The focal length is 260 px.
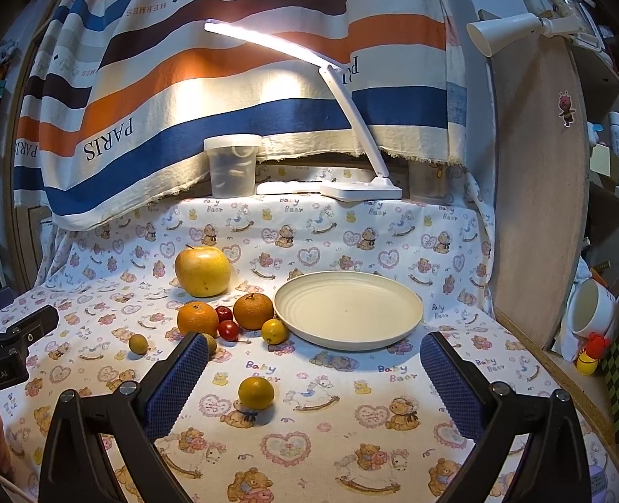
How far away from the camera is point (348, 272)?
0.414m

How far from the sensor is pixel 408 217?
1.289ft

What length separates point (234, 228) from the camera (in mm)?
410

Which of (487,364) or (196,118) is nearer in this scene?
(487,364)

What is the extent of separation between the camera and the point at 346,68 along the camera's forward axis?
32.8 cm

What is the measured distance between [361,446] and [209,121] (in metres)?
0.519

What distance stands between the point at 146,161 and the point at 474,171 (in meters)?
0.590

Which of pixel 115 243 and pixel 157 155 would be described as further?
pixel 115 243

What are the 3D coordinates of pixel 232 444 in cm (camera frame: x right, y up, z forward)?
(-5.8, -14.1, 14.2)

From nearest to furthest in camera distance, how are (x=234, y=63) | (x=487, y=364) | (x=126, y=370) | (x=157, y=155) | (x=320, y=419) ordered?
(x=320, y=419), (x=126, y=370), (x=487, y=364), (x=157, y=155), (x=234, y=63)

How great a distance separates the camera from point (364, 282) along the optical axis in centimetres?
40.2

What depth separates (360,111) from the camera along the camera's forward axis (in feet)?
1.211

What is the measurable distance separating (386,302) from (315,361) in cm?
15.6

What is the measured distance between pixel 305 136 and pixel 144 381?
44.9 centimetres

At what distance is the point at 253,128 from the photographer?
1.440ft

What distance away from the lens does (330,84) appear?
0.344 metres

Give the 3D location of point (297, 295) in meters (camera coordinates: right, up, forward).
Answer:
(-0.018, -0.064, 0.370)

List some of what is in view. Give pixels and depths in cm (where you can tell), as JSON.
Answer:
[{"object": "cream plate", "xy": [348, 312], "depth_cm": 33.4}, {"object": "brown longan", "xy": [138, 344], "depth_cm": 22.2}, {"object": "white cup", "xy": [592, 312]}, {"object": "small yellow fruit", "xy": [274, 331], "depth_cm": 26.4}, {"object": "wooden panel", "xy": [540, 187]}, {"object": "lit white desk lamp", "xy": [361, 191], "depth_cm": 37.8}]
